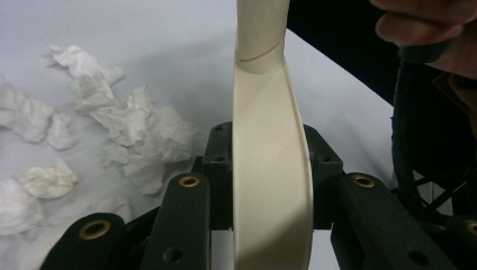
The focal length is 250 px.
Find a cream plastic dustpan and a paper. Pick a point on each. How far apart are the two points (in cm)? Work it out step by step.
Cream plastic dustpan: at (272, 171), depth ≈ 7.6 cm
Paper: at (48, 182), depth ≈ 15.0 cm
Offset across the image ≈ 12.9 cm
Depth offset = 15.0 - 7.6 = 7.4 cm
Total distance = √(offset across the image² + depth offset²) = √(12.9² + 7.4²) = 14.9 cm
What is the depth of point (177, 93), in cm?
24.0
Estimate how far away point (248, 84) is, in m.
0.10
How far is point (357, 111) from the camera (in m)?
0.35
